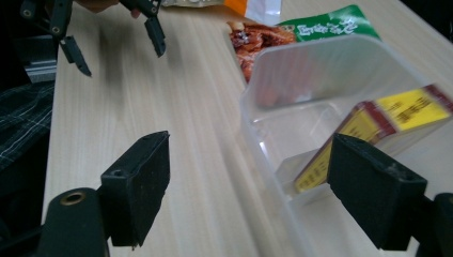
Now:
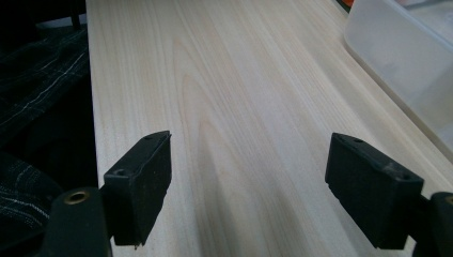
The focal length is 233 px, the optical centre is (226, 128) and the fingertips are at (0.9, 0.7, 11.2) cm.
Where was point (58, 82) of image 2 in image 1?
[30, 133]
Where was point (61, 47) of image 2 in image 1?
[39, 97]
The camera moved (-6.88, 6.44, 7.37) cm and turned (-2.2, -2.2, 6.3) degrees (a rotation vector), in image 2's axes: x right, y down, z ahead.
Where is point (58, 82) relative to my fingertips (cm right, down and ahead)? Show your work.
In image 1: (30, 133)
Lens distortion: small
Corrected for the turn = (30, 133) rotated by (2.2, 2.2, -6.3) degrees = (46, 144)
Shift in y = 144 - 82 = 62 px
Pixels from centre = 144 - 128 = 16 px
Depth = (focal length * move down - pixels from centre * move ahead) / shift = (233 * 6.44 - 16 * 7.37) / 62 = (1500.52 - 117.92) / 62 = 1382.6 / 62 = 22.3 cm
Right of the camera ≈ -16.3 cm
Down from the camera ≈ -4.4 cm
From the fingertips = (right, down, depth) - fingertips = (-16.3, -4.4, 22.3) - (0.9, 0.7, 11.2) = (-17.2, -5.1, 11.1) cm
If I closed now, would that point be between the fingertips? no
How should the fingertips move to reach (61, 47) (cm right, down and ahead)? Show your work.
In image 1: (39, 97)
Lens distortion: small
Corrected for the turn = (39, 97) rotated by (2.2, 2.2, -6.3) degrees = (50, 109)
Shift in y = 109 - 47 = 62 px
Pixels from centre = 109 - 128 = -19 px
Depth = (focal length * move down - pixels from centre * move ahead) / shift = (233 * 6.44 - (-19) * 7.37) / 62 = (1500.52 - (-140.03)) / 62 = 1640.55 / 62 = 26.5 cm
Right of the camera ≈ -19.0 cm
Down from the camera ≈ -9.3 cm
From the fingertips = (right, down, depth) - fingertips = (-19.0, -9.3, 26.5) - (0.9, 0.7, 11.2) = (-19.9, -10.0, 15.3) cm
If I closed now, would that point be between the fingertips? no
